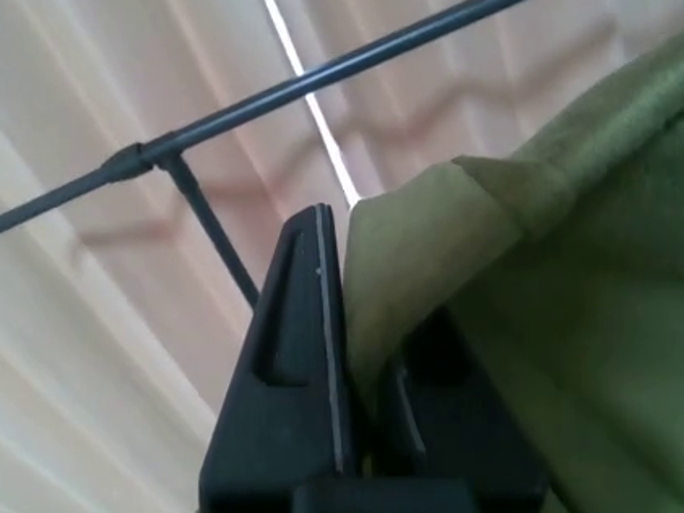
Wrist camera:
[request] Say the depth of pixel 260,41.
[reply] 66.7cm
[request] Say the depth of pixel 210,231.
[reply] 61.1cm
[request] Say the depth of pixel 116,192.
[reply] 77.2cm
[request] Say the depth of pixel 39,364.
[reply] 90.8cm
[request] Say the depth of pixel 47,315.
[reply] 87.1cm
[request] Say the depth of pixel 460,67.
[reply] 71.6cm
